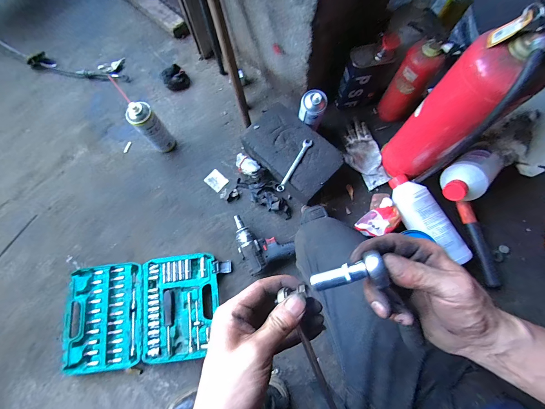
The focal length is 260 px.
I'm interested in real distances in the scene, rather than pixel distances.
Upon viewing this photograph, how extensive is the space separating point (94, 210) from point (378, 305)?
32.64 inches

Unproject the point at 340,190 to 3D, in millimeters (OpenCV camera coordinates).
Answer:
(198, -41, 755)

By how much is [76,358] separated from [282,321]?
69.7 cm

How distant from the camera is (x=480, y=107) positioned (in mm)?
433

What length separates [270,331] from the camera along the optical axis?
22.2 cm

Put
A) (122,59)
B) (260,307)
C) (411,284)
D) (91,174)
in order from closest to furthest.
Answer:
(411,284) < (260,307) < (91,174) < (122,59)

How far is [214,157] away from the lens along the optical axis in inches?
31.35

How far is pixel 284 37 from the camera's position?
615 mm

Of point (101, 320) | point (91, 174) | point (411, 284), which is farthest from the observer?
point (91, 174)

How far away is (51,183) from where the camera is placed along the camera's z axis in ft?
2.615

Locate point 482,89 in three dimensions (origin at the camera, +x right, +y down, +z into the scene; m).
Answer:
(0.332, -0.182, 0.408)

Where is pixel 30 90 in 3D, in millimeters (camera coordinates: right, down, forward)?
(-852, -401, 908)

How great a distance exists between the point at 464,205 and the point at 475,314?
62.7 cm

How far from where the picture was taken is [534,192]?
2.292 feet

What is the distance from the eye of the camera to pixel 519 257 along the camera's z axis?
69.8cm

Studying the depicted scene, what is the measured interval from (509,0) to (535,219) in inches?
28.57

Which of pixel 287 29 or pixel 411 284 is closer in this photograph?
pixel 411 284

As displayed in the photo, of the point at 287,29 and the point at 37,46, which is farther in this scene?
the point at 37,46

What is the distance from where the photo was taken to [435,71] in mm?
610

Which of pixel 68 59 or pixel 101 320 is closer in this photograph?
pixel 101 320

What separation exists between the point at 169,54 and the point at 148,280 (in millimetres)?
761

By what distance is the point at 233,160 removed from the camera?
0.786 metres

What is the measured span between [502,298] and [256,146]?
0.784 meters
